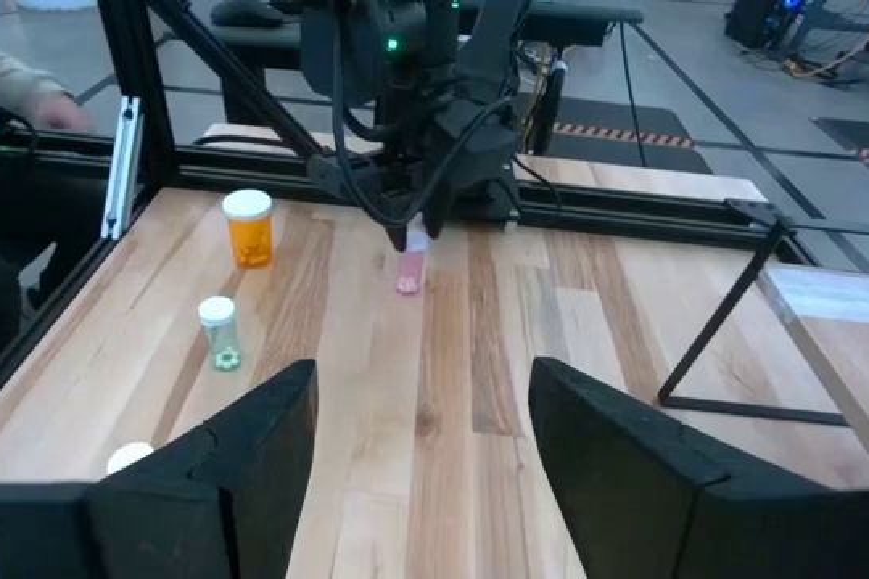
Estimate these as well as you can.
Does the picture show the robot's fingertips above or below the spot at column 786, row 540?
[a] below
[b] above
b

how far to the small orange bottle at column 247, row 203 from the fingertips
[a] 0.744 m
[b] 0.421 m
b

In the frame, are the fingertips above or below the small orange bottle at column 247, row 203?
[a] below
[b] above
a

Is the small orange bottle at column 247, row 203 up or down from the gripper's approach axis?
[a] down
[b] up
a

